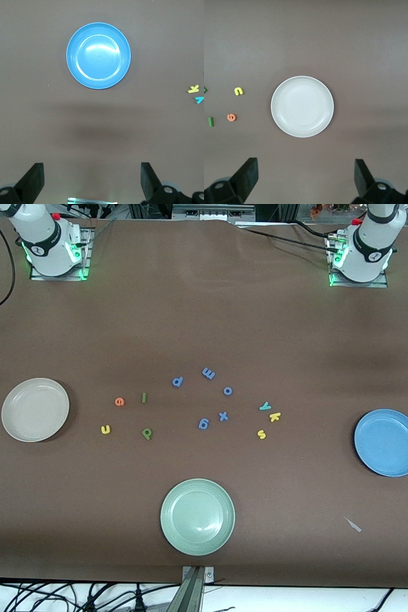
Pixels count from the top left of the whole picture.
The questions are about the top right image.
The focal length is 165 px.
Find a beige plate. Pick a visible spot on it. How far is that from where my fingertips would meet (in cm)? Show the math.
Where the fingertips would meet: pixel (307, 162), depth ≈ 16.4 cm
Beige plate: pixel (302, 106), depth ≈ 54.1 cm
Ahead = object depth − fingertip depth = 54.1 − 16.4 = 37.7 cm
Right of the fingertips ≈ -4.2 cm
Down from the fingertips ≈ -4.6 cm
Distance = √(ahead² + right² + down²) = √(37.7² + (-4.2)² + (-4.6)²) = 38.2 cm
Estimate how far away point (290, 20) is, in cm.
50.1
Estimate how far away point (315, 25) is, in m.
0.50
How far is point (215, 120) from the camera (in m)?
0.55
